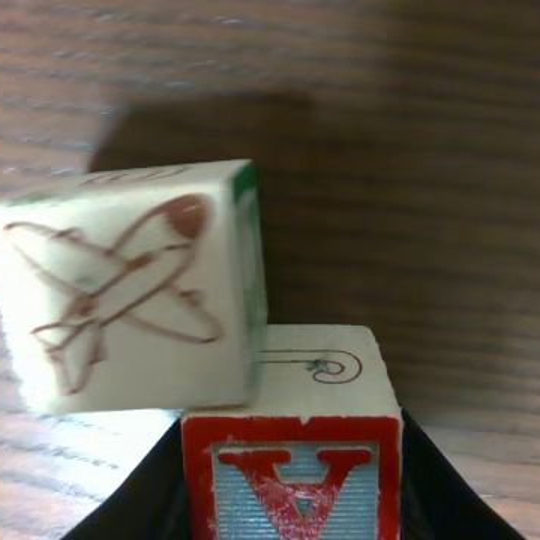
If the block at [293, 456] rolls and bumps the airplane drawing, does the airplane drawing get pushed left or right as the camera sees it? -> left
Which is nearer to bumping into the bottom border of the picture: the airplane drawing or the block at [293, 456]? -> the block
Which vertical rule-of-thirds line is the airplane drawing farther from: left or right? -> right
